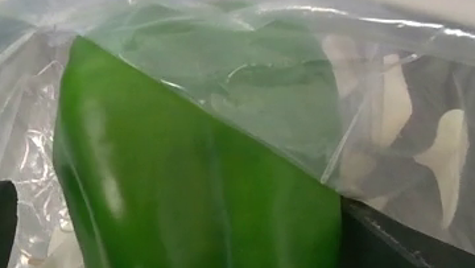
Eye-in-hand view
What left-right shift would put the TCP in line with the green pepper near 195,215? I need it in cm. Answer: right 0.8
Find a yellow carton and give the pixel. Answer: not found
